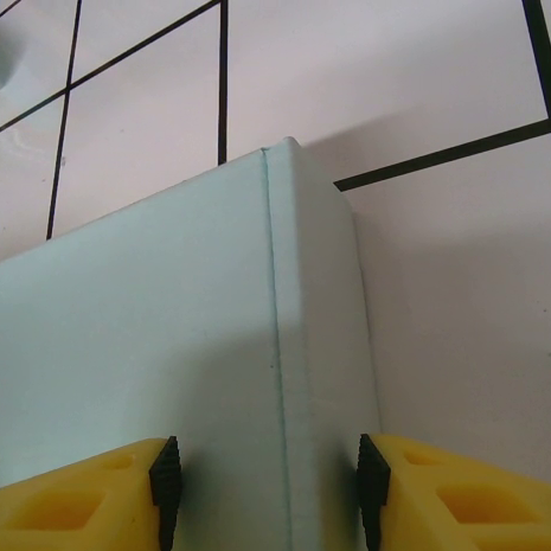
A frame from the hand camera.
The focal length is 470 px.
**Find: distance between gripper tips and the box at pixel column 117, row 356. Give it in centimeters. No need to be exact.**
4 centimeters

